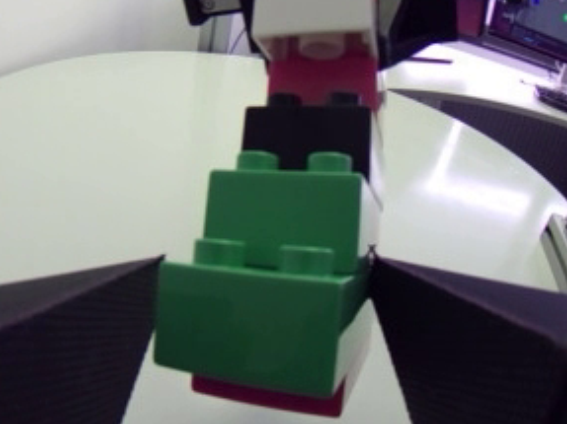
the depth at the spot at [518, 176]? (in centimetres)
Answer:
68.6 centimetres
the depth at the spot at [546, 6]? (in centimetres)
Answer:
139.9 centimetres
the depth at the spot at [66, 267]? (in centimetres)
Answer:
33.3 centimetres
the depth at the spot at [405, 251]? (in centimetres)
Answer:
44.6 centimetres
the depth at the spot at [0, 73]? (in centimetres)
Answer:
66.0 centimetres
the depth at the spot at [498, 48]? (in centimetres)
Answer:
177.9 centimetres
